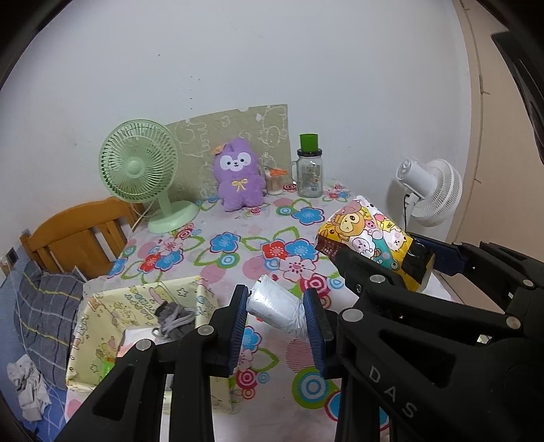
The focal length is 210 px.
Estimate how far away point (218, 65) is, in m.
0.465
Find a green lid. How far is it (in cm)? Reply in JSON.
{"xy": [308, 140], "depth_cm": 53.2}
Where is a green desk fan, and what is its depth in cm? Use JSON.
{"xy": [138, 154], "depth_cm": 38.0}
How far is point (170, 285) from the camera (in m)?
0.241
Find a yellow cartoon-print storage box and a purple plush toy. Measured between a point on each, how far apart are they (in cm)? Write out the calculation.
Yellow cartoon-print storage box: pixel (110, 312), depth ≈ 24.2 cm
Purple plush toy: pixel (238, 178), depth ≈ 57.0 cm
Gap across the image ≈ 32.8 cm
Depth gap = 57.0 − 24.2 = 32.8 cm
Total distance = √(gap across the image² + depth gap²) = √(32.8² + 32.8²) = 46.4 cm
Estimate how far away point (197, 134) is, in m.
0.584
